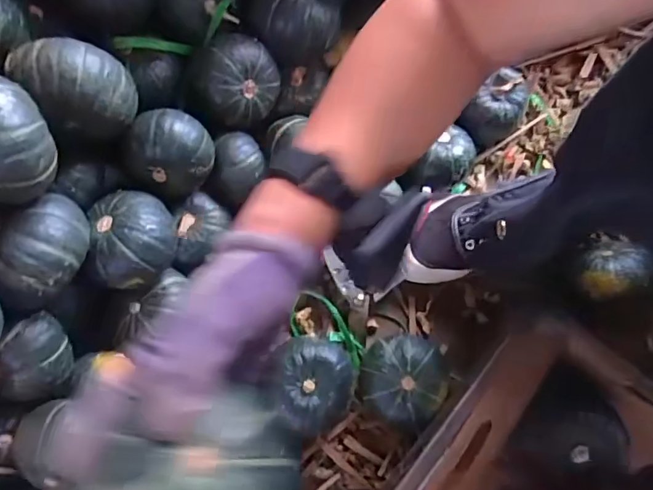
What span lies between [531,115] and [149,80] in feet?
1.537

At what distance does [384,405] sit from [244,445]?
284mm

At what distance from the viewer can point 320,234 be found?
29.6 cm

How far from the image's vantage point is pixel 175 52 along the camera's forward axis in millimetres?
494

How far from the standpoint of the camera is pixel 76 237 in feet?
1.283

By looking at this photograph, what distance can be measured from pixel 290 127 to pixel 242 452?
0.361 m

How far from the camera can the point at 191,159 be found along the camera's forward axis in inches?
17.93

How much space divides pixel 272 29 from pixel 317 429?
40.8 centimetres

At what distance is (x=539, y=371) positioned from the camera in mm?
413

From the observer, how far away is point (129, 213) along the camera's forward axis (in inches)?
16.95

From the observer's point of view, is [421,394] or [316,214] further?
[421,394]

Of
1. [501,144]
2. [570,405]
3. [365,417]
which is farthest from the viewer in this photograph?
[501,144]

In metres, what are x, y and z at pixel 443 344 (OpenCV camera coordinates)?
(0.132, 0.113, 0.567)

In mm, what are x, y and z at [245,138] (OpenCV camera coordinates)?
(-88, -115, 516)

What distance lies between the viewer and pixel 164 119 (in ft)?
1.452

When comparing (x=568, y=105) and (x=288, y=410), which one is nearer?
(x=288, y=410)

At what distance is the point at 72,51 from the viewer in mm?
387

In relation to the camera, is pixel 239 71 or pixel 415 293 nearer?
pixel 239 71

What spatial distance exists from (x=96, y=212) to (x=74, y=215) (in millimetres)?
41

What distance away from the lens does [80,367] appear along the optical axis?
446 mm

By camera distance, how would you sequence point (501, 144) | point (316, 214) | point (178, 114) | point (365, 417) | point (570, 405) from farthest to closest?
point (501, 144) > point (365, 417) > point (178, 114) > point (570, 405) > point (316, 214)

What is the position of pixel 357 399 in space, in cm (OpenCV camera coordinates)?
(3.3, 17.1, 54.1)

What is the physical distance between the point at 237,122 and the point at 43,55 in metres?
0.193
